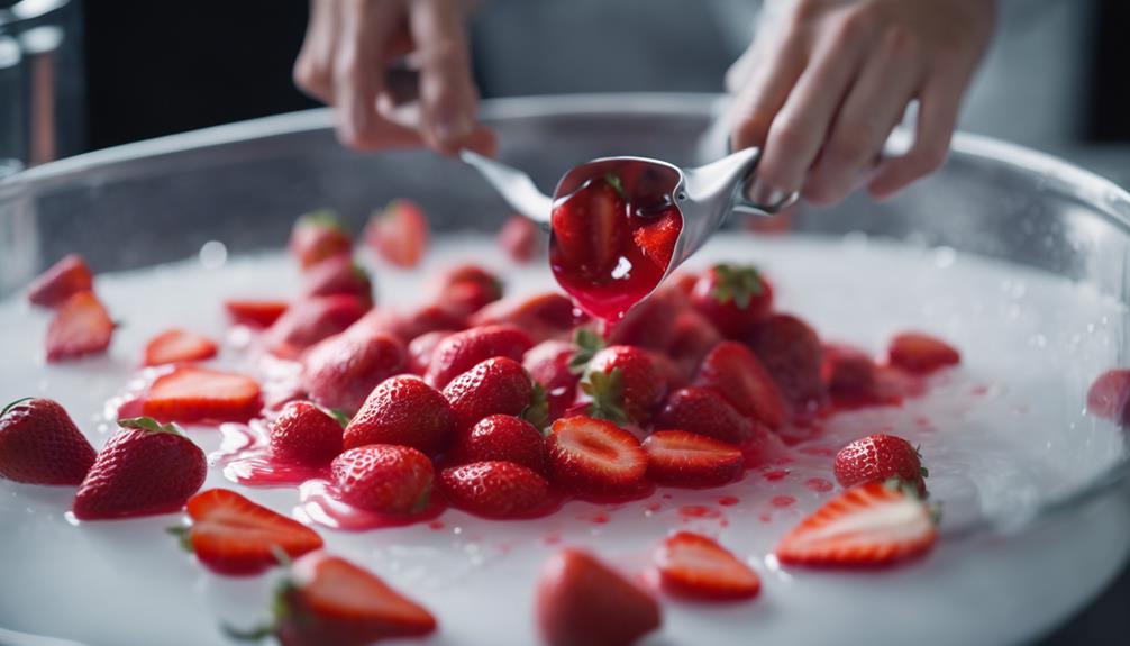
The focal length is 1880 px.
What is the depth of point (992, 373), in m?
0.603
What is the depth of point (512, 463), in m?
0.499
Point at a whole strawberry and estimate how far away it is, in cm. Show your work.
Position in the image: (142, 472)
Edges: (72, 507), (198, 446)
Span in the image = sqrt((198 - 72)^2 + (507 - 446)^2) = 140 px
Actual span: about 3.7 cm
Depth = focal length * actual span / span in the image = 1880 * 3.7 / 140 = 49.7 cm
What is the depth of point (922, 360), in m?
0.609
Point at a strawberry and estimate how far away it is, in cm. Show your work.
Position in the image: (862, 529)
Edges: (776, 548), (932, 515)
Span in the image = sqrt((932 - 776)^2 + (548 - 515)^2) = 159 px
Actual span: about 3.9 cm
Depth = focal length * actual span / span in the image = 1880 * 3.9 / 159 = 46.1 cm
